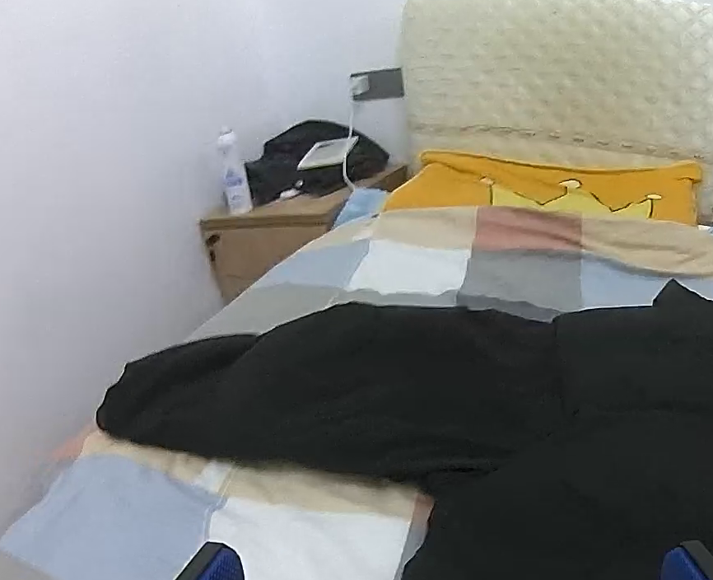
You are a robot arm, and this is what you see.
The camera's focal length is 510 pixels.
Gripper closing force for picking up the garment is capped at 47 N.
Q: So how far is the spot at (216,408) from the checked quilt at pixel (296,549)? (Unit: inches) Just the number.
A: 7.2
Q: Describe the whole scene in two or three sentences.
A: A bed with a patchwork-style cover and an orange pillow stands against a padded cream headboard, with a large black garment spread across it. To the left, a wooden nightstand holds a white bottle, a heap of black fabric and a flat pale object. The tips of the gripper show along the bottom edge.
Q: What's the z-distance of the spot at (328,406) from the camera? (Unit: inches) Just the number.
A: 18.0
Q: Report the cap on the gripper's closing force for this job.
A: The gripper's closing force is capped at 47 N.
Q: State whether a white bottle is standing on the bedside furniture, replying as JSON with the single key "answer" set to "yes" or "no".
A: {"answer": "yes"}
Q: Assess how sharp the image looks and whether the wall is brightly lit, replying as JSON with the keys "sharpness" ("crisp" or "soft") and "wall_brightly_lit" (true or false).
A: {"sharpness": "soft", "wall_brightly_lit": true}
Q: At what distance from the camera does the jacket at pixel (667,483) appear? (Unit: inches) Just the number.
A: 12.2
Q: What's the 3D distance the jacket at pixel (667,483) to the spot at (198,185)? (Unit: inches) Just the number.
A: 49.3
